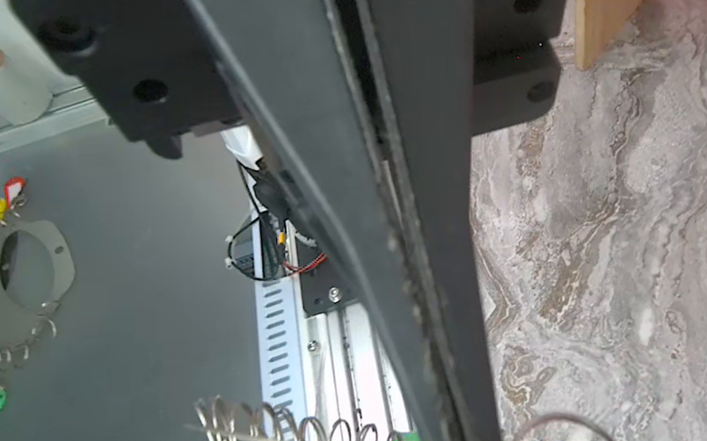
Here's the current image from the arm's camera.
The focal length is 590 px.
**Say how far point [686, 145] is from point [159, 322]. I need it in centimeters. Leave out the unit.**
57.9

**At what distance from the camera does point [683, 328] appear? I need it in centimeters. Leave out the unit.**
49.0

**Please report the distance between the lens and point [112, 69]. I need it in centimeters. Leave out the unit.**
11.5

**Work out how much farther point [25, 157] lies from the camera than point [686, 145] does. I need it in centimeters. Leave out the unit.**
30.0

